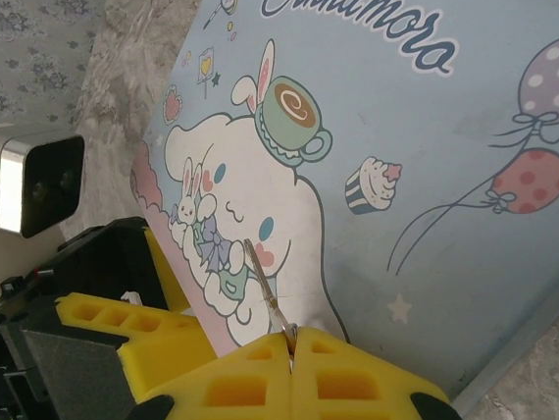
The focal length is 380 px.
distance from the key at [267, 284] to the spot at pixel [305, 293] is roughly 1.3 centimetres
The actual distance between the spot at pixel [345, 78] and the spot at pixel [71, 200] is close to 14.5 centimetres.
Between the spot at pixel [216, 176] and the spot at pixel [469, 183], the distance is 9.1 centimetres.
